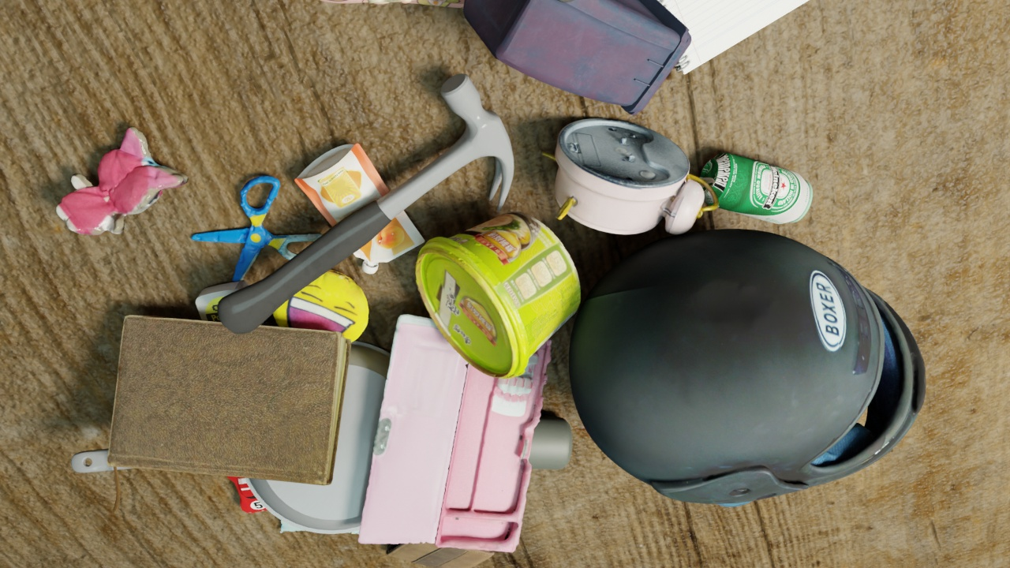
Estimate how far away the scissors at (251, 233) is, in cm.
69.0
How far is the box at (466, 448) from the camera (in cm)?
74.8
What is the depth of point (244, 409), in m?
0.673
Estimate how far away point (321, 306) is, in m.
0.699
